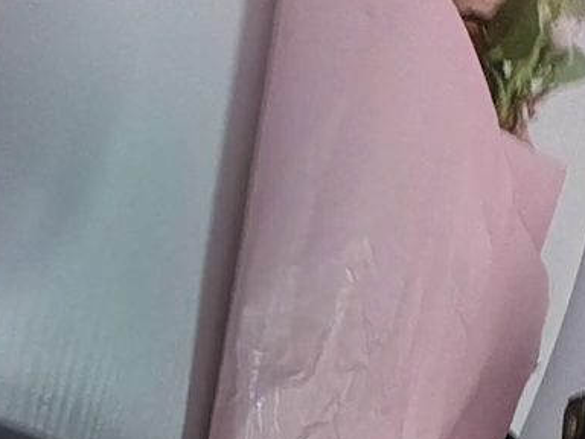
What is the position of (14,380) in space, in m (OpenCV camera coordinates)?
(-0.094, 0.055, 0.152)

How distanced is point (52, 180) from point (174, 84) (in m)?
0.055

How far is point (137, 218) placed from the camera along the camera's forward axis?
177mm

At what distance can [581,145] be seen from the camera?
1.855ft

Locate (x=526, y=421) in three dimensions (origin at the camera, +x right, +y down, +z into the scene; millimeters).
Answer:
(358, 289, 685)

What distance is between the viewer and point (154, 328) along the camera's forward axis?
0.626ft

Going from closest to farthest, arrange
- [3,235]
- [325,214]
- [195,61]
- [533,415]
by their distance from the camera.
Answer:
[3,235] → [195,61] → [325,214] → [533,415]

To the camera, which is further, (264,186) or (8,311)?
(264,186)

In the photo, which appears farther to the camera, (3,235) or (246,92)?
(246,92)

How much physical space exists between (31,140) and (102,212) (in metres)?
0.036

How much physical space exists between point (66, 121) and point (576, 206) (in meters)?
0.619

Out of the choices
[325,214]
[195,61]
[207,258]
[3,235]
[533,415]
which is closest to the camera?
[3,235]

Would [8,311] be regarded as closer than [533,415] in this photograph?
Yes

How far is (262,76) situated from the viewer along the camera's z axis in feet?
0.674

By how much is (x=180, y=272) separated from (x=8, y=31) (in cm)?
10.8

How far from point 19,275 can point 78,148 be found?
0.046 meters

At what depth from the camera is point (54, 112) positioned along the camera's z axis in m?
0.148

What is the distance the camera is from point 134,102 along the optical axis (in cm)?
16.8

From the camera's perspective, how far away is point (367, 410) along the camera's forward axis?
0.260m

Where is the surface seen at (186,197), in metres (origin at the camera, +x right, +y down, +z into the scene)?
(-0.039, -0.008, 0.190)

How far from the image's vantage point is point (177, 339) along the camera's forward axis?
7.85 inches

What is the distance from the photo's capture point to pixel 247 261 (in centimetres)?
20.9

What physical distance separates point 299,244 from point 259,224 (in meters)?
0.020
